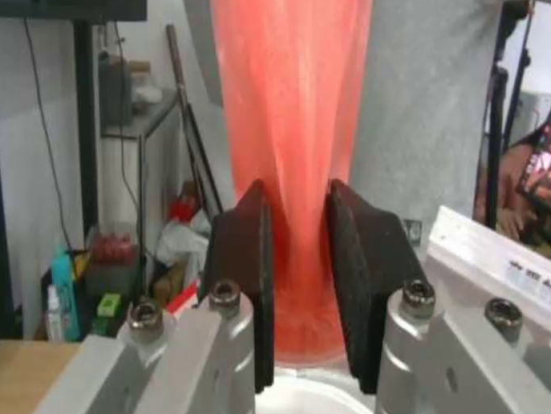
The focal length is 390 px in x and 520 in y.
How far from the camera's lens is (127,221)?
66.20 inches

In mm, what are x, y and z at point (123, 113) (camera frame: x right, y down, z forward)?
(-641, -294, 1631)

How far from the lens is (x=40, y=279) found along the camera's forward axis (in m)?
1.066

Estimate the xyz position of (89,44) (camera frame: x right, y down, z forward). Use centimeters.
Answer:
(-55.9, -36.6, 116.2)

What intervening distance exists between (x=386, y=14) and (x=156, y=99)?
162.4 centimetres

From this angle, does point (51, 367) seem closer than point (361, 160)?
Yes

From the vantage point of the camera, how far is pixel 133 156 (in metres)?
1.643

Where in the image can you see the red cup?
(289, 85)

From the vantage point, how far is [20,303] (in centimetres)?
97.6

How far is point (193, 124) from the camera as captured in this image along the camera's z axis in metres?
2.468

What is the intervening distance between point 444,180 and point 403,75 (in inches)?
7.32

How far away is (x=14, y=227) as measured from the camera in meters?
0.934

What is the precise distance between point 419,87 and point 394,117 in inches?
2.47

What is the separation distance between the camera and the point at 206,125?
2.792 meters

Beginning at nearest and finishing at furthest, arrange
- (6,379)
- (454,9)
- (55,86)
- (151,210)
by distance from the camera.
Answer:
(6,379), (454,9), (55,86), (151,210)

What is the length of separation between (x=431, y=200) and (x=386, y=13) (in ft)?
0.969

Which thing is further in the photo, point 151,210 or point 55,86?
point 151,210

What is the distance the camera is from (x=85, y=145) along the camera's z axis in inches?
47.60
